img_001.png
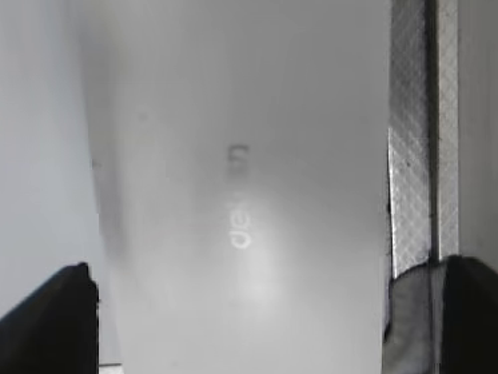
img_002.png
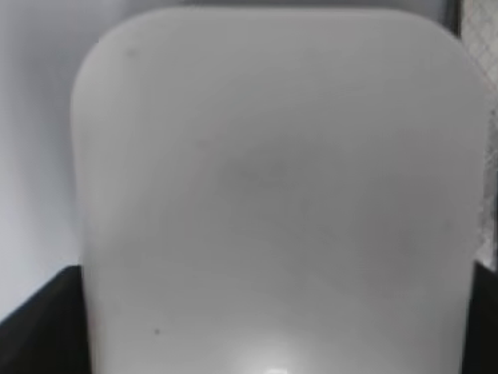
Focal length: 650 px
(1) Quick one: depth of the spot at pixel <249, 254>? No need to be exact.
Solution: I'd say 0.10 m.
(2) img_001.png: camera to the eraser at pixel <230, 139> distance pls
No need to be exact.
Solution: Estimated at 0.13 m.
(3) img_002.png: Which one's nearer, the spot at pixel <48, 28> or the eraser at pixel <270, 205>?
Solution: The eraser at pixel <270, 205> is nearer the lens.
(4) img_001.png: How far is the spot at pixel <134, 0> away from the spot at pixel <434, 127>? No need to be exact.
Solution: roughly 0.08 m
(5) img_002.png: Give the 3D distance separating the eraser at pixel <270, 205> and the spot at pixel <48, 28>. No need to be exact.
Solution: About 0.06 m apart.
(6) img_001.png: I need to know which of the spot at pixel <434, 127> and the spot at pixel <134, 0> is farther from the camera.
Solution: The more distant is the spot at pixel <434, 127>.
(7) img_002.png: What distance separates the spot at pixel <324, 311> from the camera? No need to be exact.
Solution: That's 0.10 m.
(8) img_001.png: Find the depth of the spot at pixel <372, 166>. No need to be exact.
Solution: I'd estimate 0.13 m.
